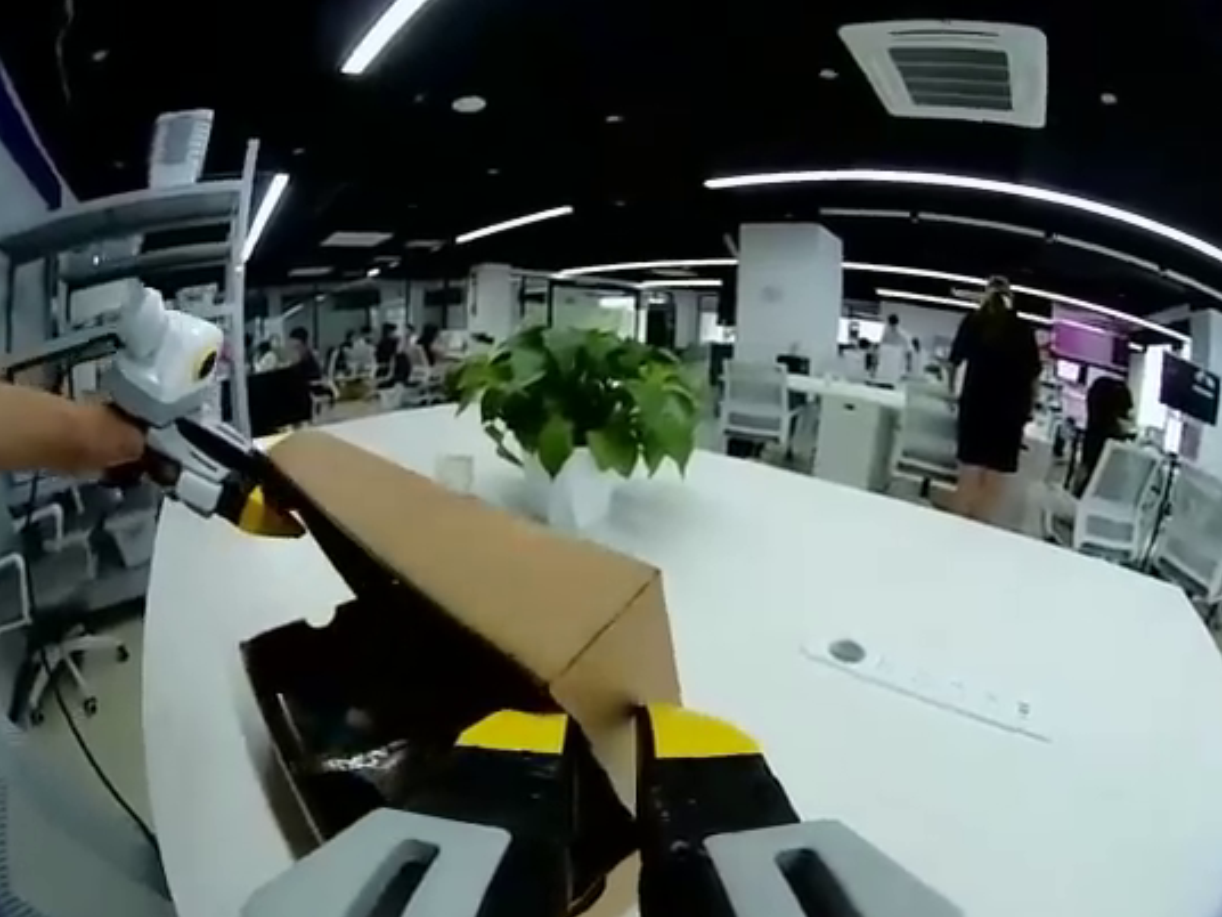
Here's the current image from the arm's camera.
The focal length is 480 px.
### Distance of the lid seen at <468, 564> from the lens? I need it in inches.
Around 5.1in.

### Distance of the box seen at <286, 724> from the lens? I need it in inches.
Around 9.9in.

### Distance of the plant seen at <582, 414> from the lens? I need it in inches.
Around 25.2in.

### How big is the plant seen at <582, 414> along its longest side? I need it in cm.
Around 37.6cm.

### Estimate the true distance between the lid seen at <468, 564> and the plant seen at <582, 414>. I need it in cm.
Around 52.2cm.

